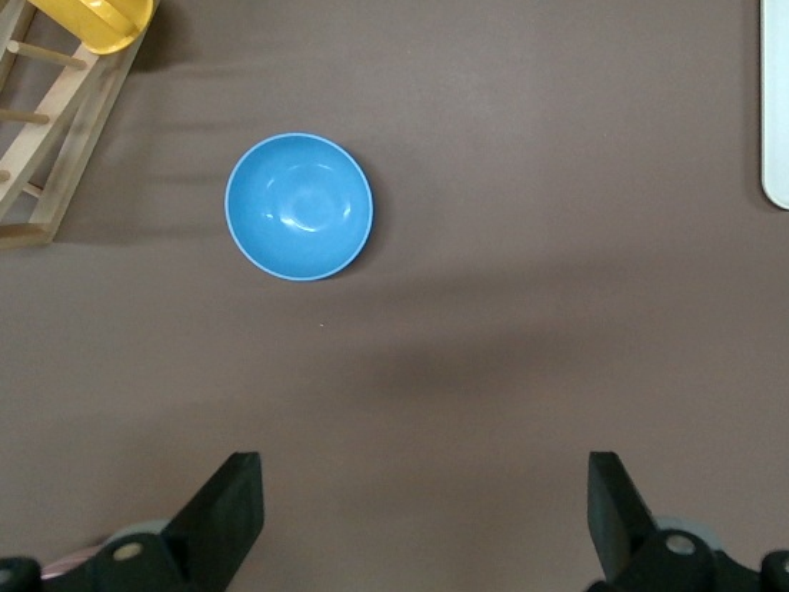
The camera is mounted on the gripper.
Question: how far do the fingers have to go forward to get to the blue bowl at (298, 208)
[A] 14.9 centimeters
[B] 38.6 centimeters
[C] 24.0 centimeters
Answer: [B]

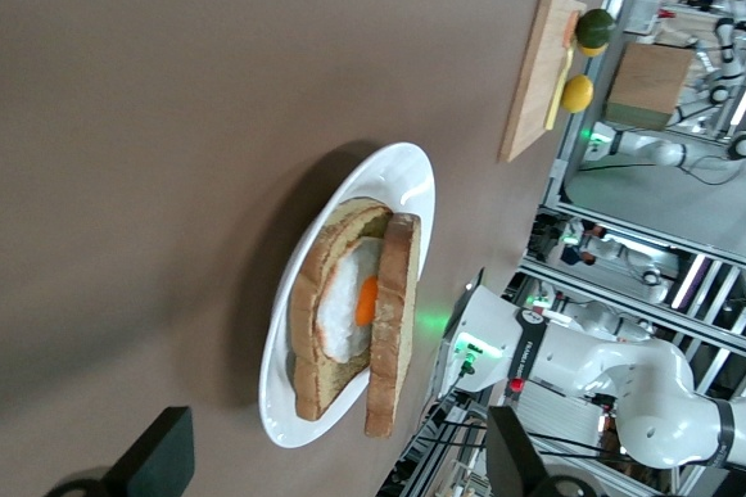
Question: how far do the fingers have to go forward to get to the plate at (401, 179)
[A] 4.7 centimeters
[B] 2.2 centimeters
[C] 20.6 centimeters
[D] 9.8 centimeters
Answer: [C]

